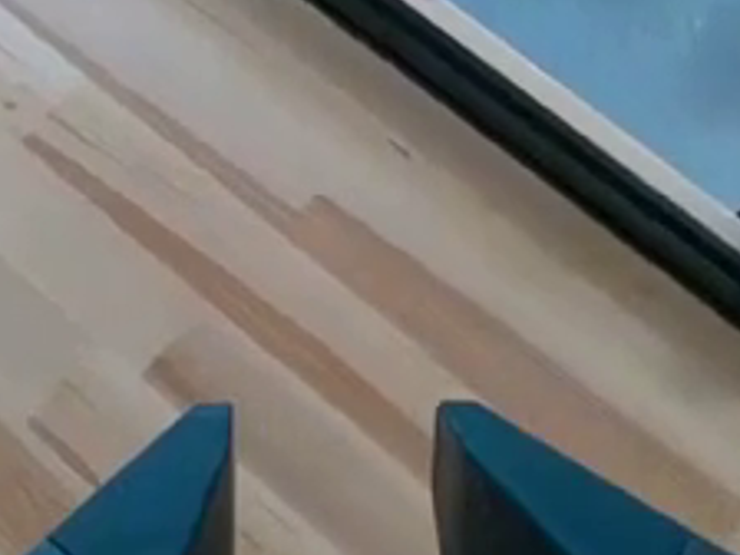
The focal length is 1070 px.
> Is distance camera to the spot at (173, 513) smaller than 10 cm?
Yes.
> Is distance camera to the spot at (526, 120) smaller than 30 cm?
No.
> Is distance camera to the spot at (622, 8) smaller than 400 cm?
Yes.
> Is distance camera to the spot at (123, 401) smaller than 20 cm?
No.
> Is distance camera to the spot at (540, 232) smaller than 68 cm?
Yes.
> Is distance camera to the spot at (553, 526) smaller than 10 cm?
Yes.
